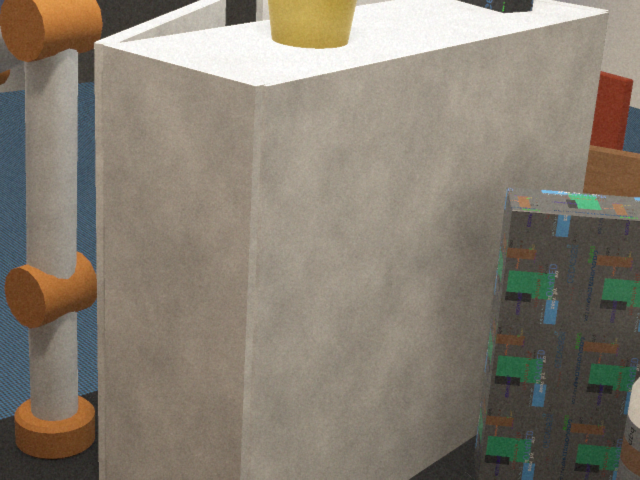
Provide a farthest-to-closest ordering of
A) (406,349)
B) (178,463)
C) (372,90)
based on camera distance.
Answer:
1. (406,349)
2. (178,463)
3. (372,90)

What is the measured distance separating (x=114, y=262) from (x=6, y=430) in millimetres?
302

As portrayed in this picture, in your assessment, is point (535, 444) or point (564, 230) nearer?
point (564, 230)

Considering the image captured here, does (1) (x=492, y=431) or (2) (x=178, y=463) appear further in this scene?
(1) (x=492, y=431)

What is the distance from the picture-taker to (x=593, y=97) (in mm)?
1189

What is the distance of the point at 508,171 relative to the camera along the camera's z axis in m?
1.09

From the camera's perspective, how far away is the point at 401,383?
105.0 centimetres

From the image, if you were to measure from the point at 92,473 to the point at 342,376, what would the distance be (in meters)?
0.28

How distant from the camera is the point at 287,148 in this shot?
83.4 centimetres

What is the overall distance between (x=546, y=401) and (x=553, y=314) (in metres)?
0.09

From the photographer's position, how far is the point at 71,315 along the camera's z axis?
1079 millimetres

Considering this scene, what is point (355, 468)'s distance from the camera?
1029 mm

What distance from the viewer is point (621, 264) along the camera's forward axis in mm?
1005

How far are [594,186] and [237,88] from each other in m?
1.63

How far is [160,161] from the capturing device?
87.7cm

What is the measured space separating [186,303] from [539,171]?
41.5 centimetres

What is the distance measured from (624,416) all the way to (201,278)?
42.3 cm

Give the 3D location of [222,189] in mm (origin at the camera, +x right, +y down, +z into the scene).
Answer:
(-70, -36, 841)

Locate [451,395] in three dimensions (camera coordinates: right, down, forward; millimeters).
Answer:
(126, 149, 1130)

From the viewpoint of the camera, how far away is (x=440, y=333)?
108.0 centimetres

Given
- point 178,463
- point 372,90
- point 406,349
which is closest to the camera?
point 372,90

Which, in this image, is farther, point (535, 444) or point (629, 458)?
point (535, 444)

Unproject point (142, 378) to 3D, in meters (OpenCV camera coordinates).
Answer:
(-0.144, 0.113, 0.956)
